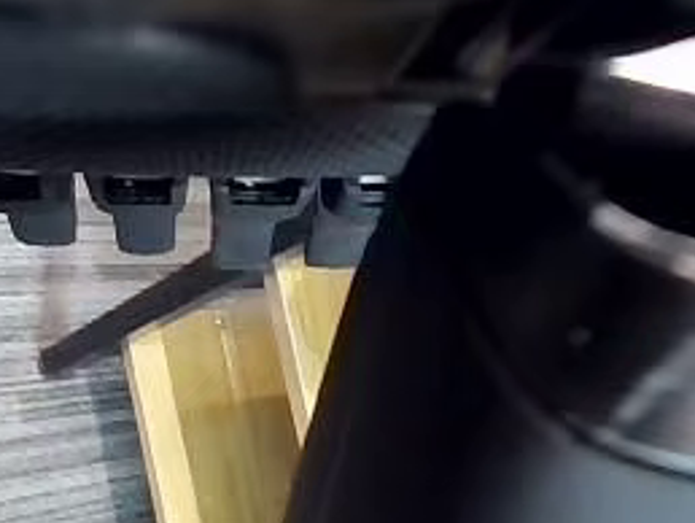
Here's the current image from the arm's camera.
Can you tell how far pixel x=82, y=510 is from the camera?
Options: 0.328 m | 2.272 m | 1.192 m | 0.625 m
0.625 m
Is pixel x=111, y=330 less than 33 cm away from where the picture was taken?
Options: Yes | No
No
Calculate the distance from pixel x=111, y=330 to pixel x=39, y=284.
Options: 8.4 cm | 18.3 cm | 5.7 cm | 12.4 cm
12.4 cm
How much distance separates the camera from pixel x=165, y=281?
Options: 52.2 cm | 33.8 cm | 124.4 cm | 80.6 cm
52.2 cm
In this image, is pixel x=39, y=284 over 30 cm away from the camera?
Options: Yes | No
Yes
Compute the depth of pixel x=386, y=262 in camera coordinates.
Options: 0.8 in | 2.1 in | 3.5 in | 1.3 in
2.1 in
